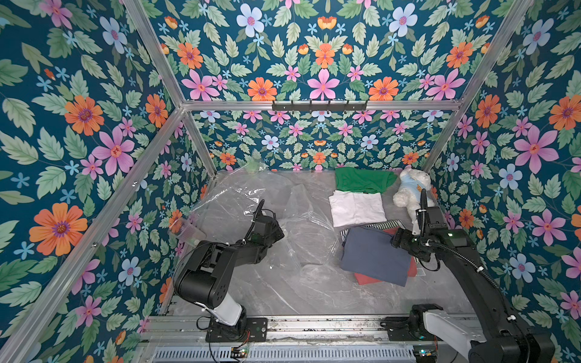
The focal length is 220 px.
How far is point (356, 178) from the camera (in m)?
1.172
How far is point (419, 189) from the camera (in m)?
1.041
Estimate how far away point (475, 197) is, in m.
0.911
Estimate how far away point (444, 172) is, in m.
1.105
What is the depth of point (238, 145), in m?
1.132
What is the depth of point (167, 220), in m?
0.902
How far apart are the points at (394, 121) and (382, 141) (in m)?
0.113
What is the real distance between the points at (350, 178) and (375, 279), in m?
0.540
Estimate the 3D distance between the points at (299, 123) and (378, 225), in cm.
58.5
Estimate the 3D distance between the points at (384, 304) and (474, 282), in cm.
41.8
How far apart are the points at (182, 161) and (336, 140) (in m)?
0.726
